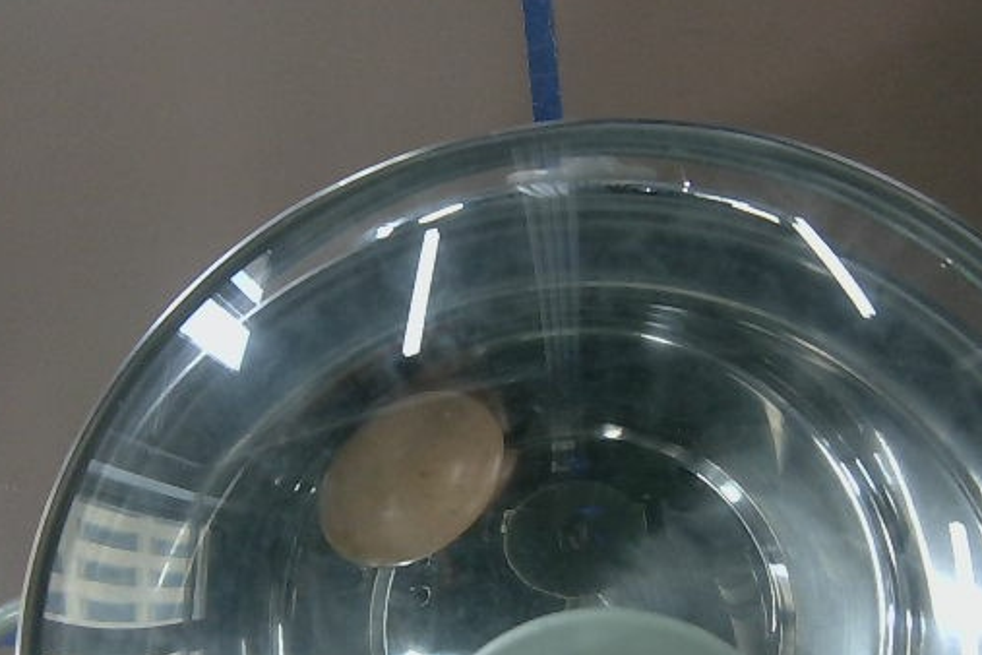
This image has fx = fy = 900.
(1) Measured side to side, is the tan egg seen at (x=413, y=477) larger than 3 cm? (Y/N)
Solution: Y
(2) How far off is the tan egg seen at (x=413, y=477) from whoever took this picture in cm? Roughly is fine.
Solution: 25
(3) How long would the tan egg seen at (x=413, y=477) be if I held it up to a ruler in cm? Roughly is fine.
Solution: 6
